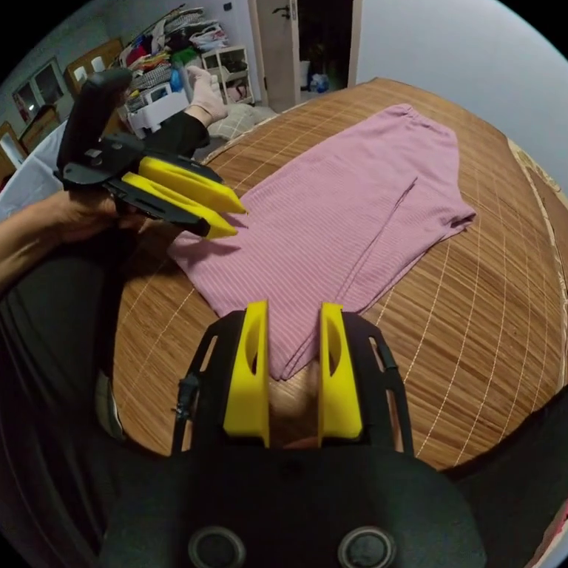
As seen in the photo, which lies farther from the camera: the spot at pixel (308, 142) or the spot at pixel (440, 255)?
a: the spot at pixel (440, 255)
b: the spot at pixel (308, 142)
b: the spot at pixel (308, 142)
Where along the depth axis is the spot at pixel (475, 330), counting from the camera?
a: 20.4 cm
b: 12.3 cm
a: 20.4 cm
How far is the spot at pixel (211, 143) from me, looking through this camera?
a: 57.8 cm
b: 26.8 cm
a: 57.8 cm
